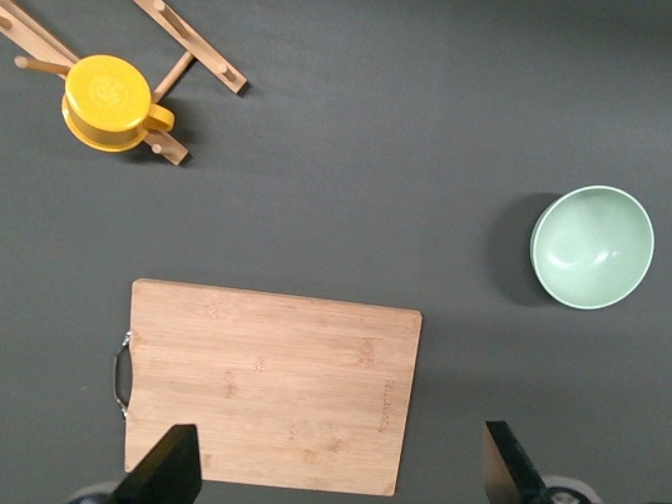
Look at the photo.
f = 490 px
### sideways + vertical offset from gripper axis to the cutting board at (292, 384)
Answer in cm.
left by 8.6 / down by 10.9

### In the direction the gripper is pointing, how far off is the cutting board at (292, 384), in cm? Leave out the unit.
40.2

